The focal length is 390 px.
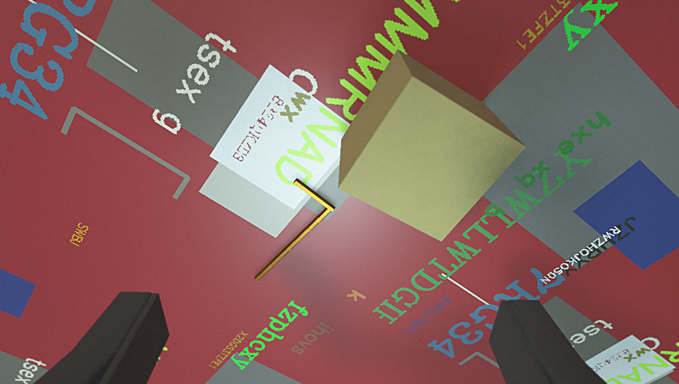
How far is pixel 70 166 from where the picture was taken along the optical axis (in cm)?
17.9

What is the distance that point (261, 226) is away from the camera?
0.194 metres

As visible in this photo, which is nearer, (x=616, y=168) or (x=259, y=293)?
(x=616, y=168)

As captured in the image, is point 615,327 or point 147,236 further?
point 615,327

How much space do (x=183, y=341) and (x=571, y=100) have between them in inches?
9.48

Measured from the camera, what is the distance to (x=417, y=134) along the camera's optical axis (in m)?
0.122

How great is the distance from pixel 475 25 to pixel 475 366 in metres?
0.198

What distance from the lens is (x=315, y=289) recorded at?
8.41 inches

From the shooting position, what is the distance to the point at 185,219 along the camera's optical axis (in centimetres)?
19.3

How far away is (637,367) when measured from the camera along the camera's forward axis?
0.783ft

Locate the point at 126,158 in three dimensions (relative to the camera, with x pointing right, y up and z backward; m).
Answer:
(-0.096, 0.015, -0.177)

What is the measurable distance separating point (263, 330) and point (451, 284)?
112 millimetres

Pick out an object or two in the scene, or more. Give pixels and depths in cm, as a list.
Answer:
- hex key [304,231]: 19.1 cm
- cube [423,149]: 12.4 cm

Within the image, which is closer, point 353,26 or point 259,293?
point 353,26

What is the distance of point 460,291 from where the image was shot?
0.212 meters

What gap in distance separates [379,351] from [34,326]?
208 millimetres

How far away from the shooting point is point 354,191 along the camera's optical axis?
13.2 cm

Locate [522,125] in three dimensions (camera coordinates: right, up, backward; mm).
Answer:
(77, 28, -164)
